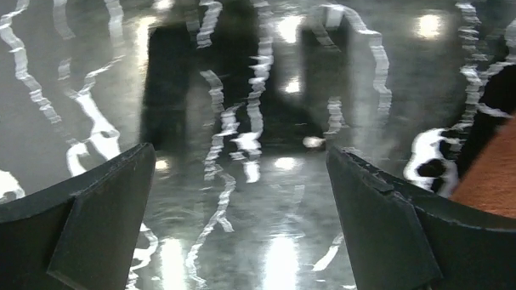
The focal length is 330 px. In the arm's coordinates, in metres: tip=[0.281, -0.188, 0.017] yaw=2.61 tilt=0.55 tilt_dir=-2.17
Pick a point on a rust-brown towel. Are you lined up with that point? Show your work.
Rust-brown towel: at (484, 178)
Where the gripper would land: (240, 147)
Offset right in the image ≈ 0.115 m
Offset up in the image ≈ -0.010 m
Image right, in the arm's axes = (cos(yaw), sin(yaw)) = (cos(2.61), sin(2.61)) = (-0.862, 0.507)
Image up, in the arm's axes = (-sin(yaw), cos(yaw)) = (-0.507, -0.862)
Move = offset right × image right + offset up × image up = 0.115 × (-0.862, 0.507) + (-0.010) × (-0.507, -0.862) = (-0.094, 0.067) m
Goal = tip + move = (0.281, -0.188) + (-0.094, 0.067) = (0.187, -0.121) m
Distance to move = √((-0.094)² + 0.067²) = 0.115 m
Lined up (within 0.02 m)? 0.115 ≥ 0.02, so no
